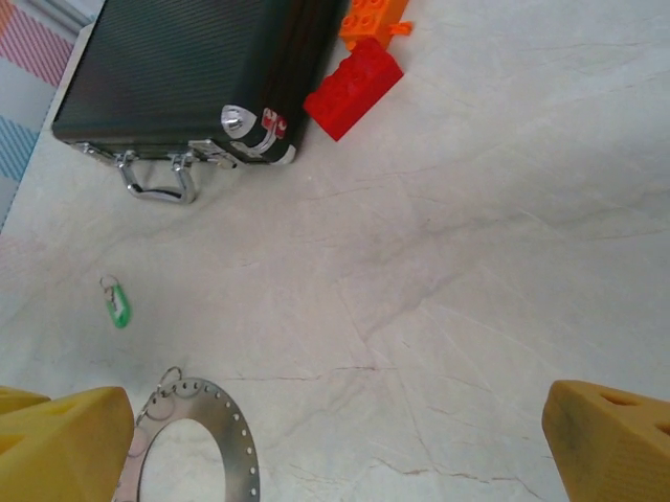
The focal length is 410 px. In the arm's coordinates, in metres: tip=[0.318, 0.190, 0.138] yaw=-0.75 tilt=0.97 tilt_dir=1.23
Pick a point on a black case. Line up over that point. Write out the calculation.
Black case: pixel (188, 73)
Spot straight below the gripper: (473, 414)
Error right in the image: about -0.152 m
Error up in the image: about 0.233 m
Image right, in the arm's axes = (cos(yaw), sin(yaw)) = (cos(-0.75), sin(-0.75)) = (0.732, -0.682)
Image up, in the arm's axes = (-sin(yaw), cos(yaw)) = (0.682, 0.732)
Move = error right * image right + error up * image up = -0.152 * (0.732, -0.682) + 0.233 * (0.682, 0.732) = (0.048, 0.274) m
Goal = tip + move = (0.318, 0.190) + (0.048, 0.274) = (0.366, 0.464) m
Length of the move = sqrt(0.048^2 + 0.274^2) = 0.278 m
Lined up before moving (within 0.02 m)? 0.278 >= 0.02, so no
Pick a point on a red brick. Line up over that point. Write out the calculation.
Red brick: pixel (354, 87)
Spot straight below the gripper: (473, 414)
Error right in the image: about -0.043 m
Error up in the image: about 0.202 m
Image right, in the arm's axes = (cos(yaw), sin(yaw)) = (cos(-0.75), sin(-0.75)) = (0.732, -0.682)
Image up, in the arm's axes = (-sin(yaw), cos(yaw)) = (0.682, 0.732)
Move = error right * image right + error up * image up = -0.043 * (0.732, -0.682) + 0.202 * (0.682, 0.732) = (0.106, 0.177) m
Goal = tip + move = (0.318, 0.190) + (0.106, 0.177) = (0.424, 0.367) m
Length of the move = sqrt(0.106^2 + 0.177^2) = 0.206 m
Lined up before moving (within 0.02 m)? 0.206 >= 0.02, so no
